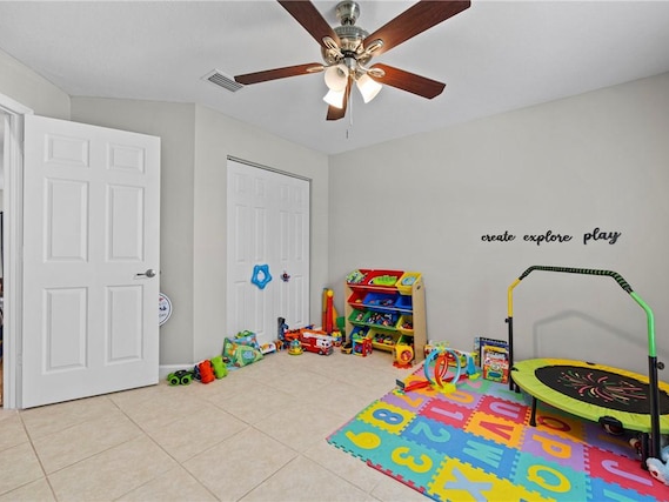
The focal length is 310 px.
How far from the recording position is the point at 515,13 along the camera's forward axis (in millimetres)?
1757

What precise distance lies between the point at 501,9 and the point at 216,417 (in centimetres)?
314

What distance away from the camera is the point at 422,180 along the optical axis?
11.7 ft

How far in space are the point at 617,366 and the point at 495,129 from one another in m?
2.35

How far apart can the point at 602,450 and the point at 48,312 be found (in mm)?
3941

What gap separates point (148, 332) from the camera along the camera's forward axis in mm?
2712

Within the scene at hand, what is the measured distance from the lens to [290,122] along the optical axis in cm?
334

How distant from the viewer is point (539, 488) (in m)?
1.55

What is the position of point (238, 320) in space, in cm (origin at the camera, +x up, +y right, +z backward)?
(-77, -107, -342)

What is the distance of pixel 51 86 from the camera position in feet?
8.48

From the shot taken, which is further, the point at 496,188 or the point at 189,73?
the point at 496,188

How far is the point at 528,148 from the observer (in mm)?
2916

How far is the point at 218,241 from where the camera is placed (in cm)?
315

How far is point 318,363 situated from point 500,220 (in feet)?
7.82

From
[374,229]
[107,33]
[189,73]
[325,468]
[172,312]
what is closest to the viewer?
[325,468]

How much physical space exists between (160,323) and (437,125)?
3478 mm

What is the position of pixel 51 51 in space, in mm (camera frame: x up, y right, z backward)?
(1404, -1989, -2173)

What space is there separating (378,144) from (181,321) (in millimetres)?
3028

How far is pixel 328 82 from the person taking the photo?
179cm

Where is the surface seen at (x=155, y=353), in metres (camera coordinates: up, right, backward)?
(-0.91, -1.58, -2.74)

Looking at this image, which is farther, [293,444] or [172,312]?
[172,312]

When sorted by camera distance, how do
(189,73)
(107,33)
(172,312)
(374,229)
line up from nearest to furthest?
(107,33) < (189,73) < (172,312) < (374,229)

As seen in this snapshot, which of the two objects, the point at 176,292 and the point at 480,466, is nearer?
the point at 480,466
